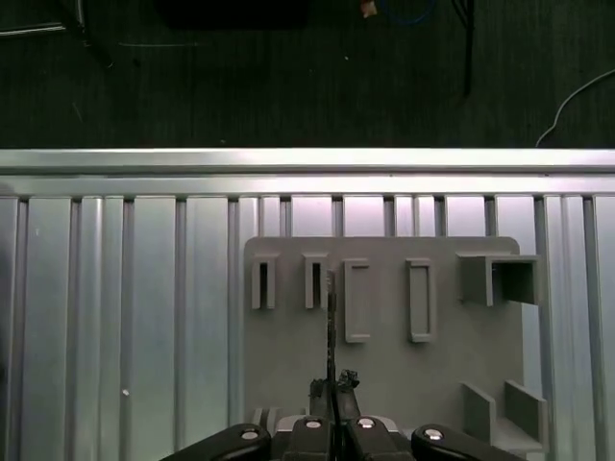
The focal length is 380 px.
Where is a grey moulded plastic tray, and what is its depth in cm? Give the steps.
Position in the image: (430, 331)
Opposite edges: (244, 344), (522, 344)
Size in the image = 522 - 244 = 278 px
True size ≈ 20.6 cm
Distance = focal length · true size / size in the image = 380 · 20.6 / 278 = 28.2 cm
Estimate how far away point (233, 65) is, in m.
1.097
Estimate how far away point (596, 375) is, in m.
0.290
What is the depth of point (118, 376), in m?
0.278
